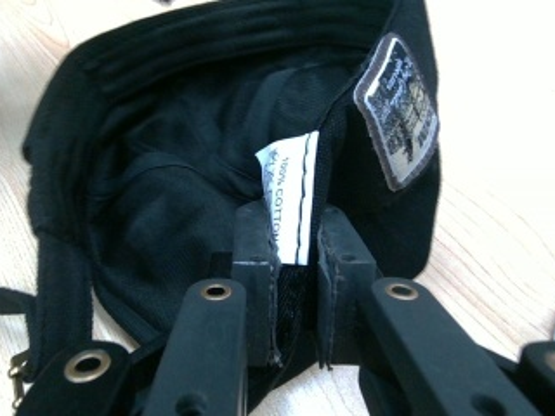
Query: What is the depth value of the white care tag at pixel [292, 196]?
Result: 3.6 inches
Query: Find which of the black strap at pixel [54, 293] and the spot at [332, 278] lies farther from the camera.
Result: the black strap at pixel [54, 293]
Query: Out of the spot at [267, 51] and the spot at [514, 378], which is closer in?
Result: the spot at [514, 378]
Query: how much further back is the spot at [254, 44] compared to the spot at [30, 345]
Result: 3.2 inches
